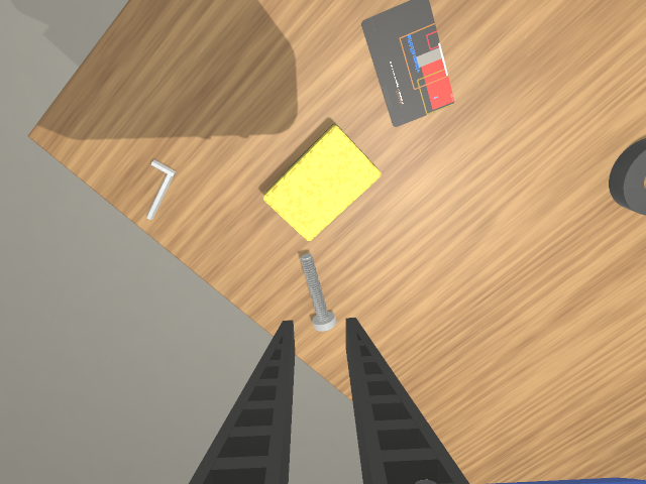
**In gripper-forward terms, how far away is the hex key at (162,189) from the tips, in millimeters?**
228 millimeters along the approach axis.

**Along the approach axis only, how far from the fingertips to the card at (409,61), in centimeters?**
Something like 22.8 centimeters.

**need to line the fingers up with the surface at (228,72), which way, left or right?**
For the surface at (228,72), it's left.

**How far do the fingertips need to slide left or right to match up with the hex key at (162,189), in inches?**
Just about 5.3 inches left.

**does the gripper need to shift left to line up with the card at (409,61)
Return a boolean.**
false

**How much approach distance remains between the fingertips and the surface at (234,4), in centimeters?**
Estimated 23.0 centimeters.

